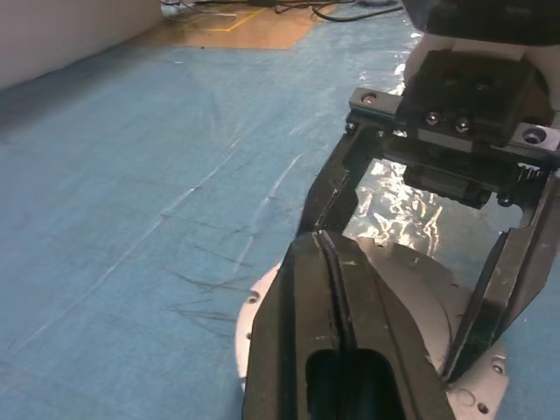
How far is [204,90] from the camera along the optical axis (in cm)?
41.1

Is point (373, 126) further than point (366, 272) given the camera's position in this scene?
Yes

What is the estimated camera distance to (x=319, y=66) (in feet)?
1.455

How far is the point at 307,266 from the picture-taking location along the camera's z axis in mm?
80

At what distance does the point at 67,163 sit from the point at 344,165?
0.274 metres

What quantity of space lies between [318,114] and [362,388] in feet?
1.007

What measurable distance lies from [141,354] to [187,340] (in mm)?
22

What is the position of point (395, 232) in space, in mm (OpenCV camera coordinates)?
(70, 11, 209)

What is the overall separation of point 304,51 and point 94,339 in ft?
1.511

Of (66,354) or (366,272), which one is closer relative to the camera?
(366,272)

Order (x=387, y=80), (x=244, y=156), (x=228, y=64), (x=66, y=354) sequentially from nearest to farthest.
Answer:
(x=66, y=354) < (x=244, y=156) < (x=387, y=80) < (x=228, y=64)

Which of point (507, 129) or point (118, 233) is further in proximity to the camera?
point (118, 233)

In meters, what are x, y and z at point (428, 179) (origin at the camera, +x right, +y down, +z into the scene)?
(0.064, -0.015, 0.147)

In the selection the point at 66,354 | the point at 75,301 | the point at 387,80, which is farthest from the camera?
the point at 387,80

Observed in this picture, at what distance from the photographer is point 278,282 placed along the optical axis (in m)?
0.079

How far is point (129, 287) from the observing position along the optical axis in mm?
194

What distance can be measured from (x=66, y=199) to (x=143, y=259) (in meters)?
0.107

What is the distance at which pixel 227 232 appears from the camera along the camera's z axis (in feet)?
0.726

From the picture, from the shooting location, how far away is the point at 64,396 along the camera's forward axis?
0.150 m

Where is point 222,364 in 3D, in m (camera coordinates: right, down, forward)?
(-0.025, 0.068, 0.155)

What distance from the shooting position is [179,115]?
36.3 cm

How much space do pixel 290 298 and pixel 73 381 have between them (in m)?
0.139

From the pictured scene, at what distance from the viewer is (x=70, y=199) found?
0.870 ft
